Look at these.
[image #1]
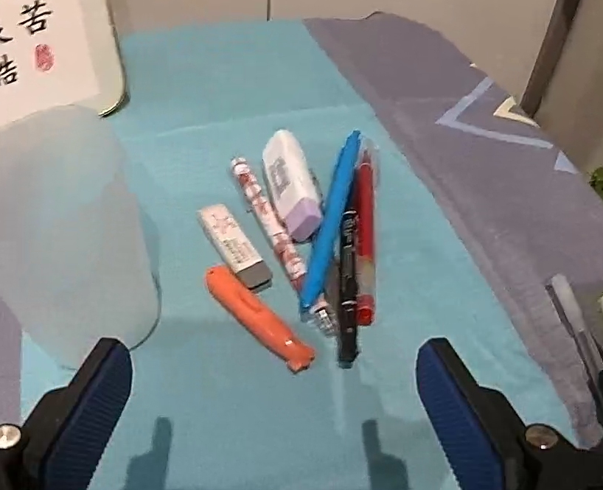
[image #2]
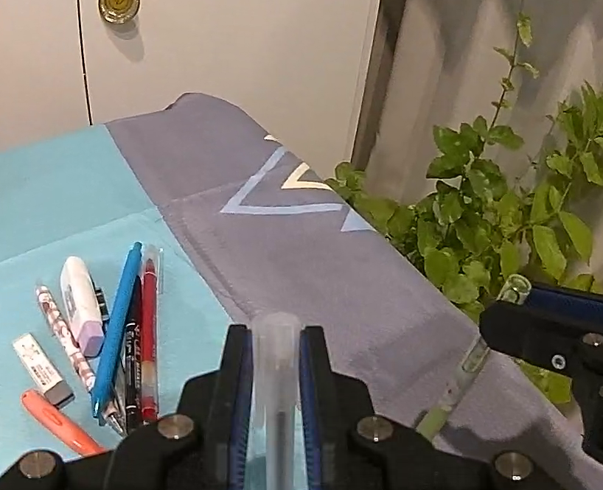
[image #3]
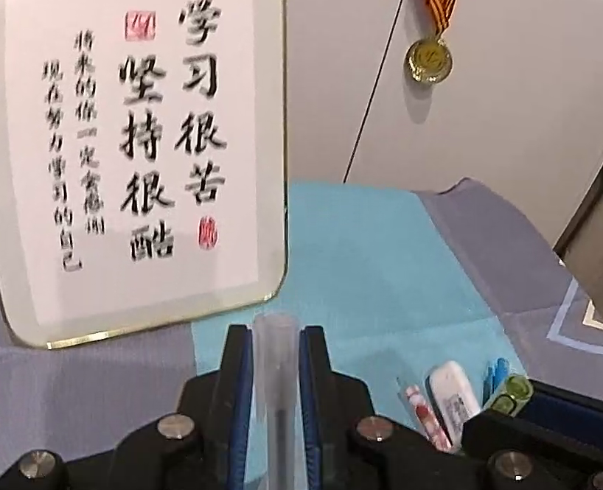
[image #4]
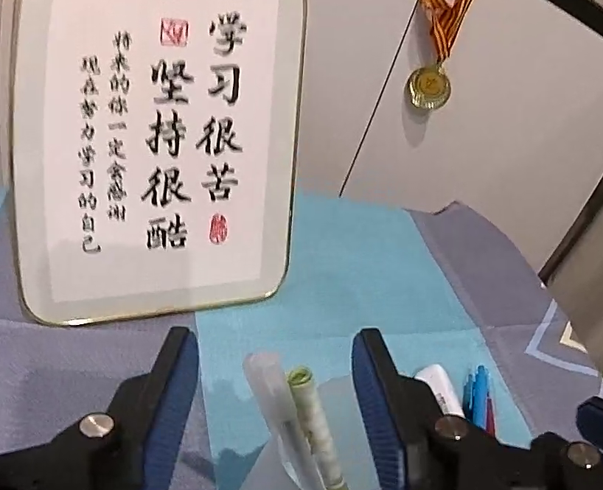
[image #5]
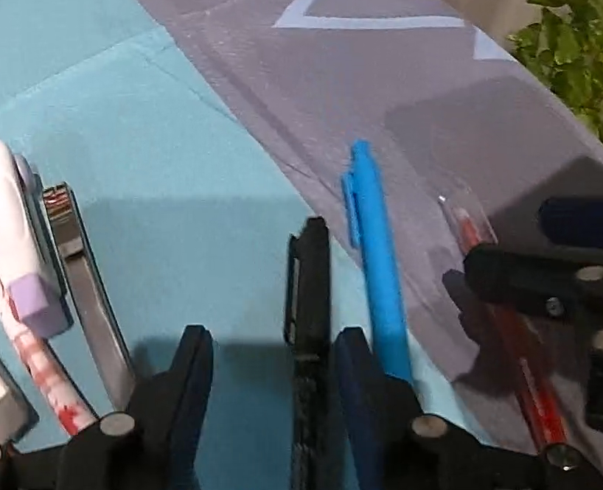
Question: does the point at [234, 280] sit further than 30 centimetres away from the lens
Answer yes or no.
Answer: no

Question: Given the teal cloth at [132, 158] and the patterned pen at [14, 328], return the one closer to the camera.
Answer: patterned pen

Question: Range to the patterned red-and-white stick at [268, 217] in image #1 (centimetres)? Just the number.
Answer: 24.8

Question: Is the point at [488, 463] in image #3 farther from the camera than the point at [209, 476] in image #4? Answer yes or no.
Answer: no

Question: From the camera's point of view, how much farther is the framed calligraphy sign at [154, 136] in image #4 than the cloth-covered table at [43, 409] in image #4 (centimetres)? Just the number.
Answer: 4.5

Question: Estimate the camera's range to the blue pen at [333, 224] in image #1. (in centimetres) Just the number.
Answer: 23.6

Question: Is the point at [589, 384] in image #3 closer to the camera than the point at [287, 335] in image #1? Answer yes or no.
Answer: no

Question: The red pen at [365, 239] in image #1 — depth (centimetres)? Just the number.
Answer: 24.5

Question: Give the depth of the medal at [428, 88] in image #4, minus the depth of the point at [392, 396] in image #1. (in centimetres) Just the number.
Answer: 39.7

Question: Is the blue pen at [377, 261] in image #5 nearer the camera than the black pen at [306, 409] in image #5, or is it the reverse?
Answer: black pen

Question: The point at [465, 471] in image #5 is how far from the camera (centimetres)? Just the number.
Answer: 6.4

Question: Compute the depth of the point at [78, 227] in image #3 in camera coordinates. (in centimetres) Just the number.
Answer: 23.4

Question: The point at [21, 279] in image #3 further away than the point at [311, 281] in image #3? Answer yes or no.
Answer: no

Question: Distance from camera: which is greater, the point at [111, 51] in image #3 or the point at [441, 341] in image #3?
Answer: point at [441, 341] in image #3

